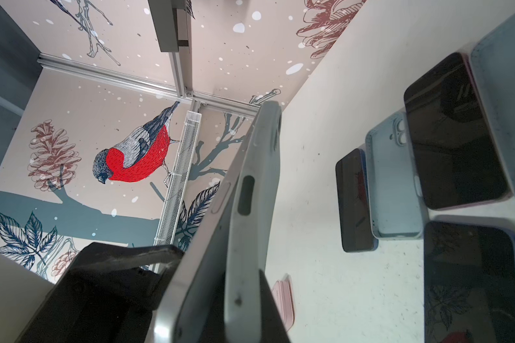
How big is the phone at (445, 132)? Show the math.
Physical span: about 14.4 cm
Opposite edges: (425, 73), (469, 203)
Apparent span = sqrt((469 - 425)^2 + (203 - 73)^2) = 137 px
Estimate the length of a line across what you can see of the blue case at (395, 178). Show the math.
Physical span: about 15.5 cm
Opposite edges: (389, 117), (401, 238)
Apparent span = sqrt((401 - 389)^2 + (238 - 117)^2) = 122 px
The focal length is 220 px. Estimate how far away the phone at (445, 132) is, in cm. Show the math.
Depth = focal length * physical span / apparent span = 220 * 14.4 / 137 = 23.1 cm
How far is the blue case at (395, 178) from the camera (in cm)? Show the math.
Depth = focal length * physical span / apparent span = 220 * 15.5 / 122 = 28.0 cm
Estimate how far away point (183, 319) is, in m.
0.07
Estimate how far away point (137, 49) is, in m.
0.71
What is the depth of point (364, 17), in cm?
43.0
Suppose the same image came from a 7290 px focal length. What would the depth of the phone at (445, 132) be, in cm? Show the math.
Depth = focal length * physical span / apparent span = 7290 * 14.4 / 137 = 766.2 cm
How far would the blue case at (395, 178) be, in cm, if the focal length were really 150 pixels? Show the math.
Depth = focal length * physical span / apparent span = 150 * 15.5 / 122 = 19.1 cm
